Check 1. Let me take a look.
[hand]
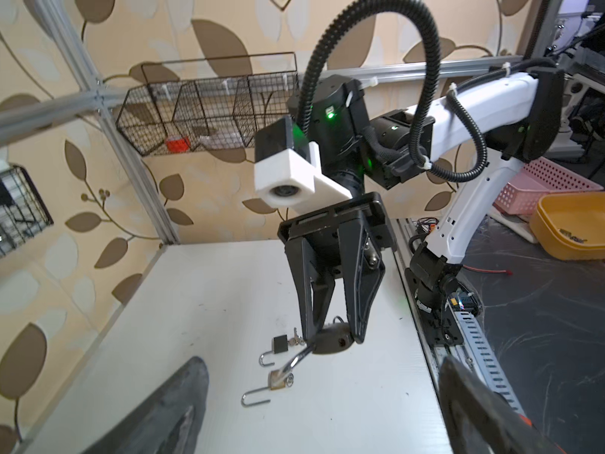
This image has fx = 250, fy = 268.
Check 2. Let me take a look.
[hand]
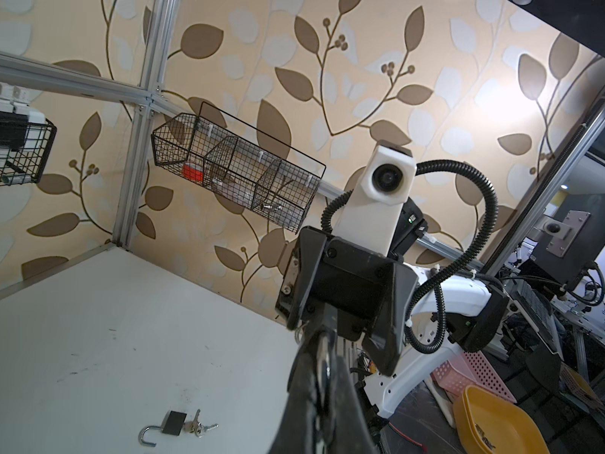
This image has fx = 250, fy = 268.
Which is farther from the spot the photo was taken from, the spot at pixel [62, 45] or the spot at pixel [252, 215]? The spot at pixel [252, 215].
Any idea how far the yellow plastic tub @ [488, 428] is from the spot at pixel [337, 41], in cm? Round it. 107 centimetres.
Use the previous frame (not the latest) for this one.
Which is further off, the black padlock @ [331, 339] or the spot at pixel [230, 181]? The spot at pixel [230, 181].
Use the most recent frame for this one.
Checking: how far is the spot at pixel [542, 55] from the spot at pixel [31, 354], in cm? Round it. 118 centimetres.
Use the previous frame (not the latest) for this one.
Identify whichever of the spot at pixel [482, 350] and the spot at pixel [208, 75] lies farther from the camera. The spot at pixel [208, 75].
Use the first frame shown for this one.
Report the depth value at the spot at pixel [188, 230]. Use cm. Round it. 91 centimetres.
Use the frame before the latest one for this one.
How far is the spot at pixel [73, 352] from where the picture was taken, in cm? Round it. 59 centimetres.
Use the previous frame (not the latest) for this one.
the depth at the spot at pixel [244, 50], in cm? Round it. 59 centimetres.
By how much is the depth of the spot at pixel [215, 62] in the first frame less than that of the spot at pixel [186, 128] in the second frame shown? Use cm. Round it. 10 centimetres.
